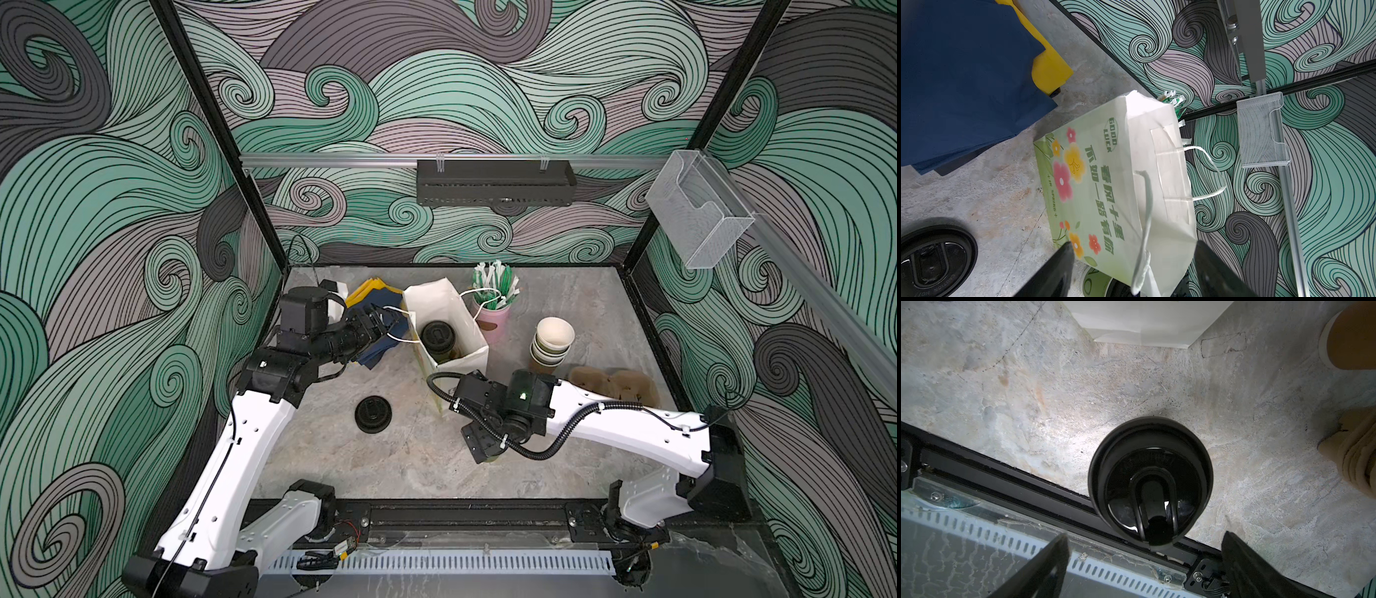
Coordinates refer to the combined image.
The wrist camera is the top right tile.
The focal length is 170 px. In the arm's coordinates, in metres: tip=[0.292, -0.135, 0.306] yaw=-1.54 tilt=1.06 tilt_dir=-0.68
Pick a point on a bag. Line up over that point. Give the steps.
Bag: at (1096, 185)
Spot straight below the gripper: (997, 217)
Gap right in the picture ≈ 0.051 m
Gap up in the picture ≈ 0.041 m
Picture right, in the arm's axes = (cos(yaw), sin(yaw)) = (cos(-1.54), sin(-1.54)) = (0.031, -1.000)
Picture up, in the arm's axes = (-sin(yaw), cos(yaw)) = (1.000, 0.031)
Move = gap right · picture right + gap up · picture up = 0.051 · (0.031, -1.000) + 0.041 · (1.000, 0.031) = (0.043, -0.050) m
New position = tip + move = (0.292, -0.135) + (0.043, -0.050) = (0.335, -0.185) m
Distance to move = √(0.043² + (-0.050)²) = 0.066 m
Lined up already (within 0.02 m)? 0.066 ≥ 0.02, so no
